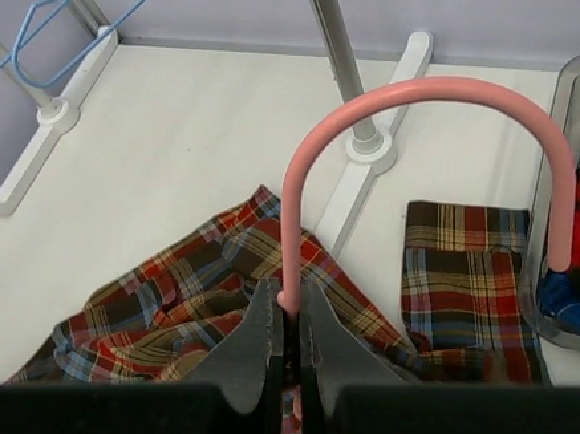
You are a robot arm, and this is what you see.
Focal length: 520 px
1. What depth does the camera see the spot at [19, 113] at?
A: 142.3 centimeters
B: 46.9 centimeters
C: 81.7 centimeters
C: 81.7 centimeters
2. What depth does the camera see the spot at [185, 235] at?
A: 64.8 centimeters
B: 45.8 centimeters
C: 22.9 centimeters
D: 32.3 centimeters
A: 64.8 centimeters
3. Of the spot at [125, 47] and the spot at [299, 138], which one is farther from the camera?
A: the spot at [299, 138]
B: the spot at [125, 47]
B: the spot at [125, 47]
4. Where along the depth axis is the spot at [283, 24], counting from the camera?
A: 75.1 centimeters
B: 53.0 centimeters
A: 75.1 centimeters
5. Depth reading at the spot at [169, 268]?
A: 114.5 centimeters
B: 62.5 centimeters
B: 62.5 centimeters
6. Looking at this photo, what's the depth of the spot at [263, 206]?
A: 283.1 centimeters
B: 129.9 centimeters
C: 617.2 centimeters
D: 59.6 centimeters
D: 59.6 centimeters
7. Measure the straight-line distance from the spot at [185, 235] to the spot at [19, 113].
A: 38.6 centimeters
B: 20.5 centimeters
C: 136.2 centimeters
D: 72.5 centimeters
A: 38.6 centimeters
